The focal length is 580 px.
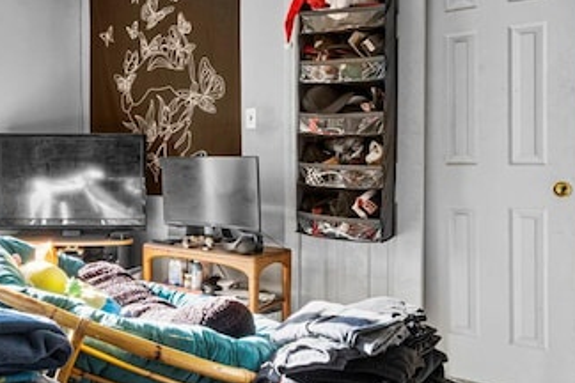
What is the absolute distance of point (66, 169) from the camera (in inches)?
134

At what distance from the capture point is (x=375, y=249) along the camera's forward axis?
3.00 m

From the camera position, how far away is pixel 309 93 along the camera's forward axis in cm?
293

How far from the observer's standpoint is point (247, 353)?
1.39 m

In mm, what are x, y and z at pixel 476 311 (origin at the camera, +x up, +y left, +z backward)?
(-553, -845, -2849)

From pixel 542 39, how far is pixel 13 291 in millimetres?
2402

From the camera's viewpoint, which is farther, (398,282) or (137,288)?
(398,282)

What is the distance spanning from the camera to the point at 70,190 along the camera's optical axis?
3.41 meters

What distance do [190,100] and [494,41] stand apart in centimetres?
169

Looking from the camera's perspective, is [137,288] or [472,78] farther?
[472,78]

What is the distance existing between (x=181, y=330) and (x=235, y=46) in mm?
2373

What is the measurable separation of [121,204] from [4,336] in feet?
9.40

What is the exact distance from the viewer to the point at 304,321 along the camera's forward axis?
4.48 ft

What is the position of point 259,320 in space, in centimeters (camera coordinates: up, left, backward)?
(-41, 9, -183)

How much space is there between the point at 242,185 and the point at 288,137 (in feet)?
1.26

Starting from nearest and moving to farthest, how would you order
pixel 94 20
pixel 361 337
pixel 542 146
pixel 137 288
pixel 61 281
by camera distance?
pixel 361 337
pixel 61 281
pixel 137 288
pixel 542 146
pixel 94 20

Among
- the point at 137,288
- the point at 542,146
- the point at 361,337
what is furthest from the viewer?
the point at 542,146

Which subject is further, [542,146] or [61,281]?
[542,146]

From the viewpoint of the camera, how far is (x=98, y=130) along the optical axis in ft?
12.9

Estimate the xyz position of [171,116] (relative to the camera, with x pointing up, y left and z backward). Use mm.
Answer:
(482, 748, -3637)

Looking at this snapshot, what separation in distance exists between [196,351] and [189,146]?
2.39 metres

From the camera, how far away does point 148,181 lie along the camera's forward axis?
12.3 feet

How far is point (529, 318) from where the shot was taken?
108 inches
